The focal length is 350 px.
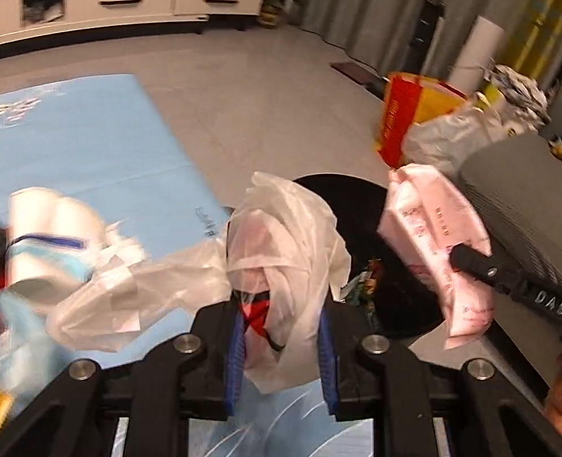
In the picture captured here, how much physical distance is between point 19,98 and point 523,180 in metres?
1.013

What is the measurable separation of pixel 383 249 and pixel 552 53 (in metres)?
1.664

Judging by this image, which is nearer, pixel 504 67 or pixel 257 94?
pixel 504 67

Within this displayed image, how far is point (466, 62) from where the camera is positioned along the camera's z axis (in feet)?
4.567

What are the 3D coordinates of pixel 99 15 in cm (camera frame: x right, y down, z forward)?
(-93.3, -105.7, 133.6)

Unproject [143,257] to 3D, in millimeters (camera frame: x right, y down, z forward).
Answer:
(-109, 25, 262)

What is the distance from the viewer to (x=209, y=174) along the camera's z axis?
100.8 centimetres

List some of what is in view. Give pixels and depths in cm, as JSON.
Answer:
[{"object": "crumpled white plastic bag", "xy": [288, 236], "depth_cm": 11.8}]

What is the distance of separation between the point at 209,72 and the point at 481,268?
154.3cm

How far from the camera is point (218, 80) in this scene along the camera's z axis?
1.437 m

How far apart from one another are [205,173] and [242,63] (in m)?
0.921

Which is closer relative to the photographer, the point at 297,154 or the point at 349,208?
the point at 349,208

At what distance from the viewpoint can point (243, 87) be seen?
1.444 meters

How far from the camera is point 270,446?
20.8cm

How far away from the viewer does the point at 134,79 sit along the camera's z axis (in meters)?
0.473

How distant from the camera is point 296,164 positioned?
1149 millimetres

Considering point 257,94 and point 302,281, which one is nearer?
point 302,281

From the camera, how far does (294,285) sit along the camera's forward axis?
0.365 ft
